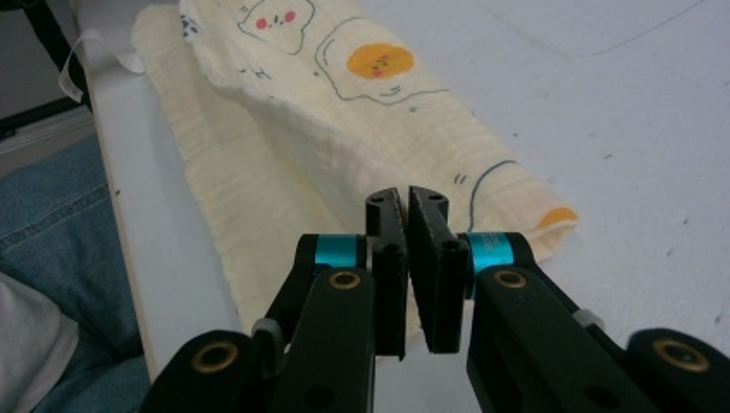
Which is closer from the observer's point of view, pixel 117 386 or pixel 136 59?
pixel 117 386

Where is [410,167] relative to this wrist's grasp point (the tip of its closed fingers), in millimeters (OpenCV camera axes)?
(14, -25, 73)

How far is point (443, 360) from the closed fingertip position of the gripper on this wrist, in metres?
0.06

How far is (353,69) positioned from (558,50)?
0.12m

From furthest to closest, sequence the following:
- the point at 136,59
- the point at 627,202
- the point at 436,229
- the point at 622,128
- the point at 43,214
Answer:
1. the point at 43,214
2. the point at 136,59
3. the point at 622,128
4. the point at 627,202
5. the point at 436,229

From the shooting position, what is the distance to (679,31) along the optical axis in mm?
222

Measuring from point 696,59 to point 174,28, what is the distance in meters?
0.33

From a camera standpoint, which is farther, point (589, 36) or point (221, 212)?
point (589, 36)

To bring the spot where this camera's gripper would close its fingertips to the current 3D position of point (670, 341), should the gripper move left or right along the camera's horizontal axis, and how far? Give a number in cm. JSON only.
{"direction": "right", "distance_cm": 3.7}

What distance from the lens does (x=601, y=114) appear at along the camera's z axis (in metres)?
0.19

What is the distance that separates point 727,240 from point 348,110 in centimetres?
18.0

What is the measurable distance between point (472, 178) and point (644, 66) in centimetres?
13.0

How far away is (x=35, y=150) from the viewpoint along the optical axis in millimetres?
1080

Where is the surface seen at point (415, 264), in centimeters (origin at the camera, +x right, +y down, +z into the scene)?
(1.3, 1.4, 9.2)

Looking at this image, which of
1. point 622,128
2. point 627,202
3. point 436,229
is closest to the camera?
point 436,229

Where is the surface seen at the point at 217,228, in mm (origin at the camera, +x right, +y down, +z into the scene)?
(-71, 11, 181)

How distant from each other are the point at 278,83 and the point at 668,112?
21.2cm

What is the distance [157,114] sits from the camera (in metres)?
0.23

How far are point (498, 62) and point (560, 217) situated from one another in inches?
4.53

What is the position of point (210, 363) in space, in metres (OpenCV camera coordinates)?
(-0.022, 0.023, 0.054)

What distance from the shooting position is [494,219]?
16.5cm

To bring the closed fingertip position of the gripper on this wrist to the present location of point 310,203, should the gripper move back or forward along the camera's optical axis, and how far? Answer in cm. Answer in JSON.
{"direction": "forward", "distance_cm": 7.0}

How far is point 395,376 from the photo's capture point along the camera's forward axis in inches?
5.36

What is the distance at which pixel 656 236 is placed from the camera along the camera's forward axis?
15.5 centimetres

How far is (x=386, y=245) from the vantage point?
7.9 cm

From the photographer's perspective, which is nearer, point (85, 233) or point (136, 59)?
point (136, 59)

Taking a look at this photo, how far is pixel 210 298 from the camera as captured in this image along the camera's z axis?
162 millimetres
